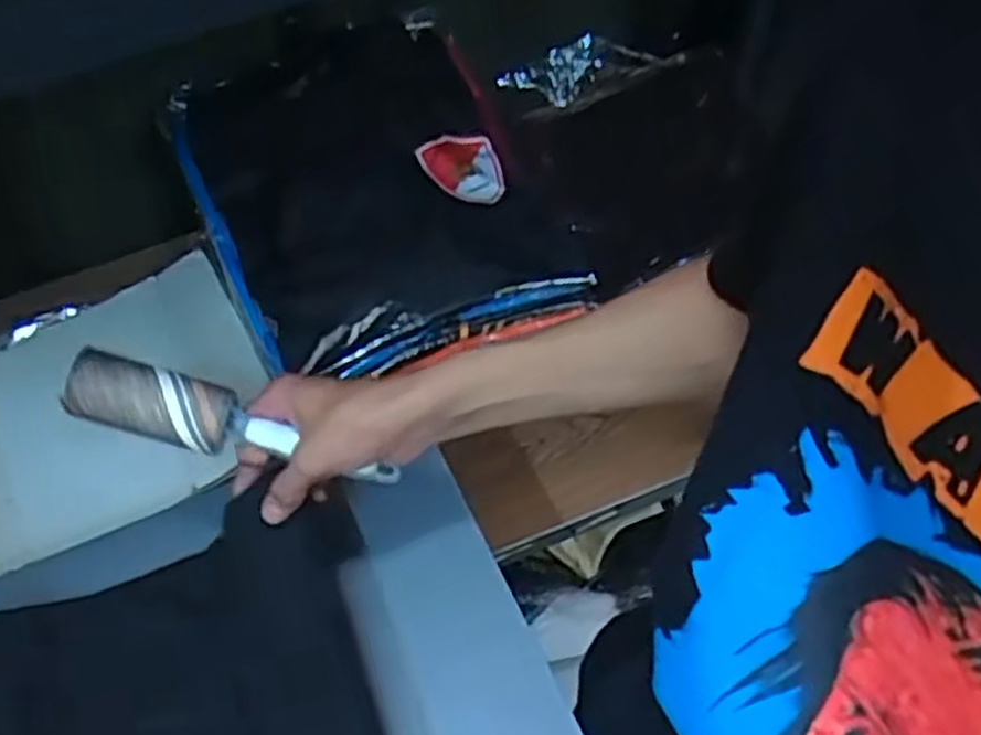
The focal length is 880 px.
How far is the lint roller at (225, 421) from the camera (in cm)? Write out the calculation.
Endpoints: (66, 377), (402, 476)
Real span ≈ 22.8 cm
Span in pixels = √((402 - 66)² + (476 - 377)²) = 350 px
Distance from the camera = focal length · real span / span in pixels = 880 · 22.8 / 350 = 57.3 cm
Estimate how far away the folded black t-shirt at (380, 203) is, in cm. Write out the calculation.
Endpoints: (313, 44), (439, 350)
Real span ≈ 27.3 cm
Span in pixels = √((439 - 313)² + (350 - 44)²) = 331 px
Distance from the camera = focal length · real span / span in pixels = 880 · 27.3 / 331 = 72.6 cm
